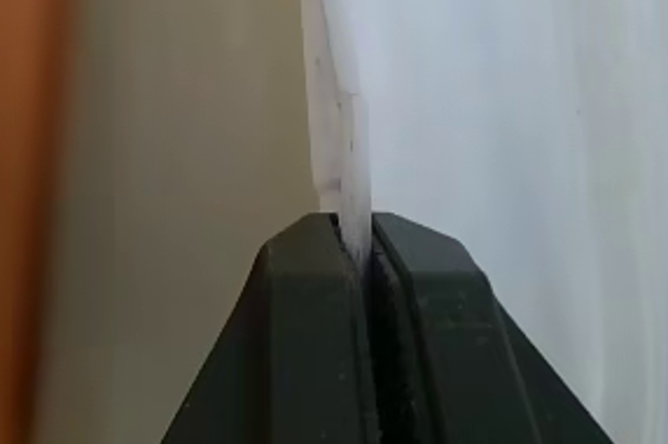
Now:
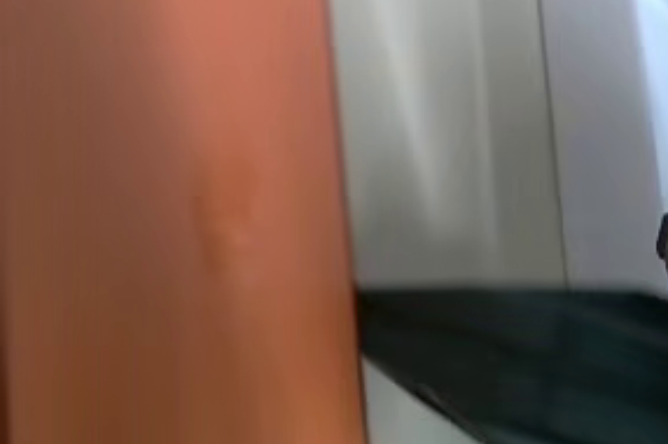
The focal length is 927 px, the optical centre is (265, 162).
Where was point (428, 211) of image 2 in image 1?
hidden
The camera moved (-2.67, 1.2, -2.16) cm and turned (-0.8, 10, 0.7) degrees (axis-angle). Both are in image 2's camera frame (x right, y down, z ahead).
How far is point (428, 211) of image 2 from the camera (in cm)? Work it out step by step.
In image 1: hidden, so can't triangulate
Depth ≈ 17.4 cm
